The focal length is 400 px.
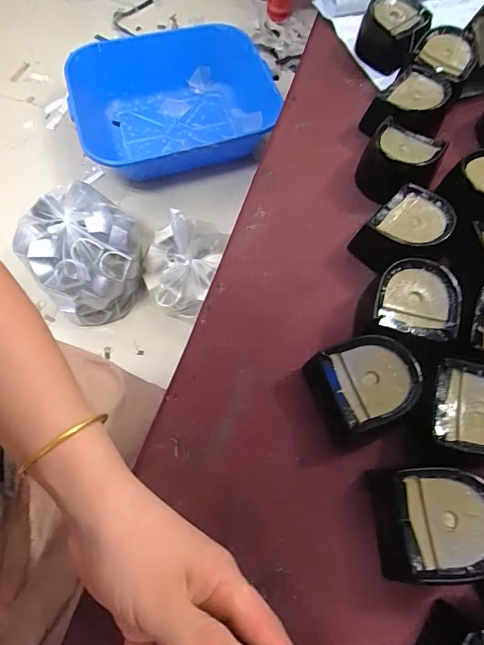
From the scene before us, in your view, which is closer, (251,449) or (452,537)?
(452,537)

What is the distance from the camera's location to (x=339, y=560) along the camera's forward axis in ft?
0.813

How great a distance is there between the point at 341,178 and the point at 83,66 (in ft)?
4.134

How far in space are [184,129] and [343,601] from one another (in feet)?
4.465

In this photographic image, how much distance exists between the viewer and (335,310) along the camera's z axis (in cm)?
30.9

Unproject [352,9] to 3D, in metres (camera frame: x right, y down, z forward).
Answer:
(0.124, -0.352, 0.452)

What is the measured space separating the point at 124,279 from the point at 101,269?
0.186 feet

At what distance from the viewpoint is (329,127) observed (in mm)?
384

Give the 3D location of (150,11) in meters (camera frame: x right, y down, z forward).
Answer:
(-0.347, -1.176, 1.523)

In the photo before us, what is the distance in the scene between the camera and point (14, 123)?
1.317 m

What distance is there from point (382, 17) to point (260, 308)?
13.25 inches

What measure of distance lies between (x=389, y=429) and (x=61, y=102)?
1500mm

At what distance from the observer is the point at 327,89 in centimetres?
41.1

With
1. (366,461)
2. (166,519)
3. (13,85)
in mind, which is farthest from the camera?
(13,85)

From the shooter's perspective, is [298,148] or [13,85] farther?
[13,85]

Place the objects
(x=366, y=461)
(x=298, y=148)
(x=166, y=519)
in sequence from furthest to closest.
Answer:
(x=298, y=148) > (x=366, y=461) > (x=166, y=519)

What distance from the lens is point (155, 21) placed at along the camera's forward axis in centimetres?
151.4

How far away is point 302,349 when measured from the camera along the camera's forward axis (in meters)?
0.301

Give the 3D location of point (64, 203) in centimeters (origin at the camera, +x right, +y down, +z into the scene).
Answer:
(-43.3, -28.9, 98.0)

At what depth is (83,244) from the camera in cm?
93.7

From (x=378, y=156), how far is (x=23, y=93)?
1504mm

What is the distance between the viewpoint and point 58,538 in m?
0.351
